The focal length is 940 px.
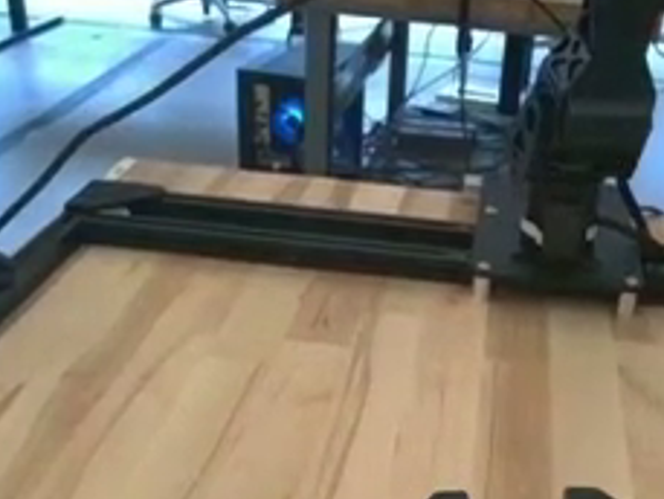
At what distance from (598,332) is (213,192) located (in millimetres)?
364

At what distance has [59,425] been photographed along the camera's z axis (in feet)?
1.758

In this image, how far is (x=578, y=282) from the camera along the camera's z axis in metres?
0.676

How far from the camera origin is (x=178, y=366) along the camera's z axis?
0.594m

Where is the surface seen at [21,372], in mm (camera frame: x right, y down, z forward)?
(-186, 76, 587)

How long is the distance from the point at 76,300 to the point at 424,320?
0.790 ft

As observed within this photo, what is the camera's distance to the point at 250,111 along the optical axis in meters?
2.764

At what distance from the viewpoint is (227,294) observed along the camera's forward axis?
687mm

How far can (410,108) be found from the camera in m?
3.304

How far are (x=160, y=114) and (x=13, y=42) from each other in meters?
1.392

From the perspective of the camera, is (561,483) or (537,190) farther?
(537,190)

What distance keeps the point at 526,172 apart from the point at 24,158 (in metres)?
3.055

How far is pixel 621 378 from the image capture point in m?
0.589

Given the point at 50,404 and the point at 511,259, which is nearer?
the point at 50,404

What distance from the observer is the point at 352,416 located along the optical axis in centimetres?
54.8

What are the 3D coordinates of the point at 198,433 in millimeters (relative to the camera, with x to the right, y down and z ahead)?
(-74, 104, 531)

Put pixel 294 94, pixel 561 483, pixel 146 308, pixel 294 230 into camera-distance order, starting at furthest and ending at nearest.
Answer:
pixel 294 94, pixel 294 230, pixel 146 308, pixel 561 483

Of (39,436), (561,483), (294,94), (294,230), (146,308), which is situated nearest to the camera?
(561,483)

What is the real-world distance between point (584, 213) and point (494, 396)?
177mm

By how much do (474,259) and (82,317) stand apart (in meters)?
0.277

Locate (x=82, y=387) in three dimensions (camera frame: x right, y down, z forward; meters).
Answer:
(-0.146, 0.083, 0.571)

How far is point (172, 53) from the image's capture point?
484.4 cm

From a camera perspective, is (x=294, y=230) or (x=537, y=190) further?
(x=294, y=230)
